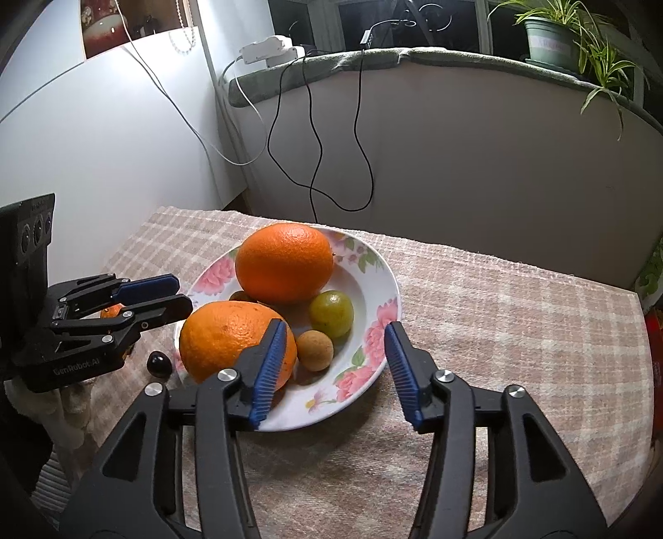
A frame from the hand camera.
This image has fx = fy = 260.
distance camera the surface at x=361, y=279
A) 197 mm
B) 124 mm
A
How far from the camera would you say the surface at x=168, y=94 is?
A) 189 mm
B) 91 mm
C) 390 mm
C
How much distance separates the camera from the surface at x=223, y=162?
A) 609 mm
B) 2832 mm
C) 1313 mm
A
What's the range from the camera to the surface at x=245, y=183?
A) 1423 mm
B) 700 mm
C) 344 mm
B
